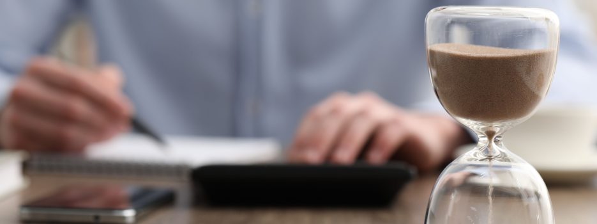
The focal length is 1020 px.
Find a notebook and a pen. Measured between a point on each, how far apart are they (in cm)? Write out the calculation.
Notebook: pixel (155, 157), depth ≈ 78.4 cm
Pen: pixel (133, 119), depth ≈ 85.1 cm
Offset across the image ≈ 4.0 cm
Depth offset = 85.1 - 78.4 = 6.7 cm
Distance = √(offset across the image² + depth offset²) = √(4.0² + 6.7²) = 7.8 cm
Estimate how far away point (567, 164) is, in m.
0.74
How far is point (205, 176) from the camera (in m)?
0.64
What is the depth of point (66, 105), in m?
0.91
